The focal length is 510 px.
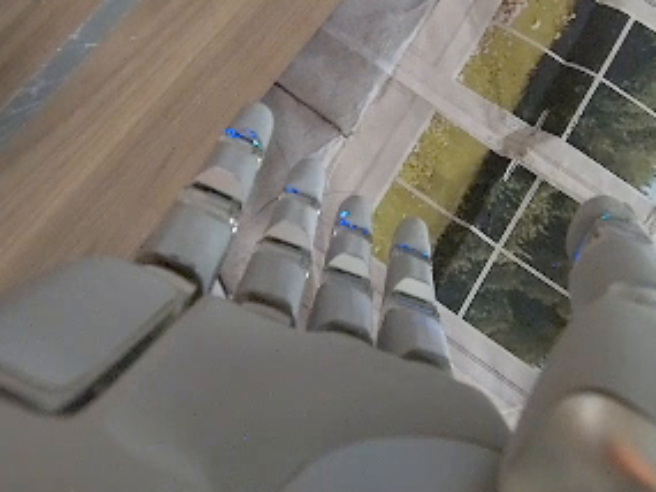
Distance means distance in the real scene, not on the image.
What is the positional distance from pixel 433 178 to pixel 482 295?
0.12m

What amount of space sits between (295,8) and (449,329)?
1.012 feet

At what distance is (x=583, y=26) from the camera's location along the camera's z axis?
0.50 metres

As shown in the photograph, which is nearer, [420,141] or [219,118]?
[219,118]

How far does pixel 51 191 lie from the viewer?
295 mm

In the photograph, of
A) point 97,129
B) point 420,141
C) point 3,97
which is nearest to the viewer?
point 3,97

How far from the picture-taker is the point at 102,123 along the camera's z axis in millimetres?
293

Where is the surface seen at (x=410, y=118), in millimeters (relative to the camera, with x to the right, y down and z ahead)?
(87, -123, 517)

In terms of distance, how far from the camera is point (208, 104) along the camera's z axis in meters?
0.41

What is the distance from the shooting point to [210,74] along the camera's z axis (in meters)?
0.38

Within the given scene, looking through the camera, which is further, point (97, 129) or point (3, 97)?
point (97, 129)

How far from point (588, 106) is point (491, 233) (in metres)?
0.15

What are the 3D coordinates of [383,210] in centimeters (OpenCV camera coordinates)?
(5.7, -3.4, 51.2)

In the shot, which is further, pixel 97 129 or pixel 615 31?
pixel 615 31

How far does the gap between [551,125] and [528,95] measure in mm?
38

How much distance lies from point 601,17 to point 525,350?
0.33m

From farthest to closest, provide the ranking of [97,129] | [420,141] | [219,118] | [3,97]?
[420,141] > [219,118] > [97,129] > [3,97]

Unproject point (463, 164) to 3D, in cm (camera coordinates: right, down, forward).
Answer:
(14.0, -7.8, 51.0)

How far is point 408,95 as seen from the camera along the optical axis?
0.52 meters

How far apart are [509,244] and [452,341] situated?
0.344 feet

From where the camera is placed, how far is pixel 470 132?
1.677 feet

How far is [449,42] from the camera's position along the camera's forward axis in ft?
1.72

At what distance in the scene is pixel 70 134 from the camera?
0.28 m
